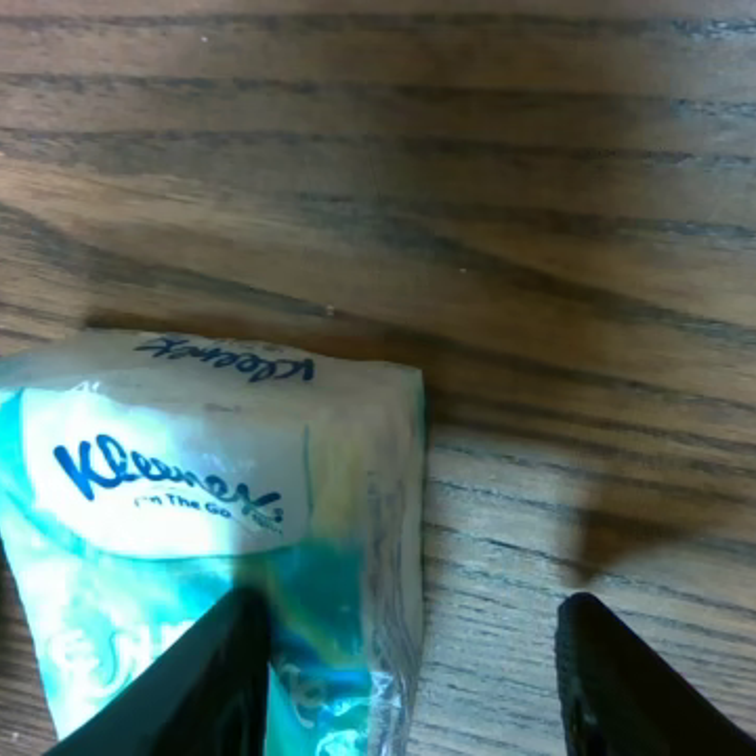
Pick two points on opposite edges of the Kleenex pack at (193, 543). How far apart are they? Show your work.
Real size ≈ 5.5 cm
Opposite edges: (5, 541), (419, 546)
Apparent size = √((419 − 5)² + (546 − 541)²) = 414 px
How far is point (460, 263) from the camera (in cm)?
8.9
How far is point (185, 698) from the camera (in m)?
0.063
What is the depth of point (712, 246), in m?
0.083
